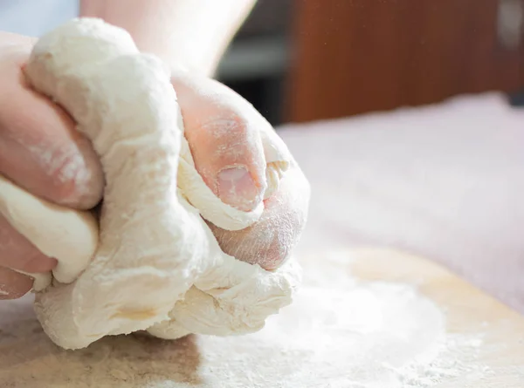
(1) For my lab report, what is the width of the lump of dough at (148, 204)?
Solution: 11.5 cm
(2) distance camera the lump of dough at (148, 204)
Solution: 35.0 cm
